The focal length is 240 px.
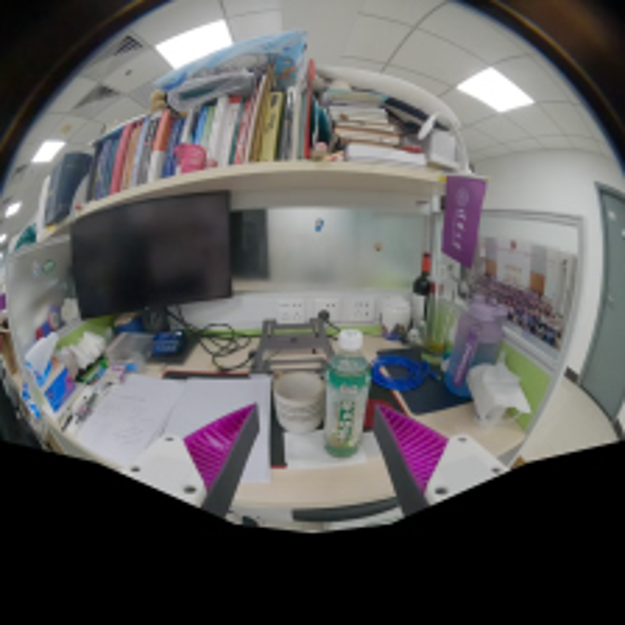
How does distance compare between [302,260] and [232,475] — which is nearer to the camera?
[232,475]

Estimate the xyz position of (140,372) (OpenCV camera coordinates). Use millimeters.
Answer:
(-479, 169, 536)

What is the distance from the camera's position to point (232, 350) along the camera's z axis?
0.69 meters

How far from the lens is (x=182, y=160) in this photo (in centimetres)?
42.2

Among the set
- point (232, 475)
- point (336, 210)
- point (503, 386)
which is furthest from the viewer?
point (336, 210)

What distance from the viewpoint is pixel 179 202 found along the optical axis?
1.824 feet

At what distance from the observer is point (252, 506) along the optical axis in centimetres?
26.7

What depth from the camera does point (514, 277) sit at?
0.37m

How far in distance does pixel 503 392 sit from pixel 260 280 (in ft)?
2.37

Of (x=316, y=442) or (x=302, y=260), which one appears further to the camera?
(x=302, y=260)

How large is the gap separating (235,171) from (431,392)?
2.124 feet

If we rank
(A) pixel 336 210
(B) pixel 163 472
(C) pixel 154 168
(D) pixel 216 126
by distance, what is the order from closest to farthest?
1. (B) pixel 163 472
2. (D) pixel 216 126
3. (C) pixel 154 168
4. (A) pixel 336 210

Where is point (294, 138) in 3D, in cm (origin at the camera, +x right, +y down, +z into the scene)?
(-4.2, -38.3, 43.7)

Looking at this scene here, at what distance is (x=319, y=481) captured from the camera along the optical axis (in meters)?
0.30

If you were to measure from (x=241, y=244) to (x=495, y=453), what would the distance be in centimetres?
85.2

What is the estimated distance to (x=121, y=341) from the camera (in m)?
0.57

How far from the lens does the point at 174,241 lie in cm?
58.9

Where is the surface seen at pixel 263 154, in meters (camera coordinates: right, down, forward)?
(-0.115, -0.363, 0.472)

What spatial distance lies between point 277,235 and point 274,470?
63.4cm

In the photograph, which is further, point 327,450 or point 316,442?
point 316,442

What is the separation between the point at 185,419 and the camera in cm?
40.2

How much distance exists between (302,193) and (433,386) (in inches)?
25.22

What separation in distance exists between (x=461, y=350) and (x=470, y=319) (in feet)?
0.23
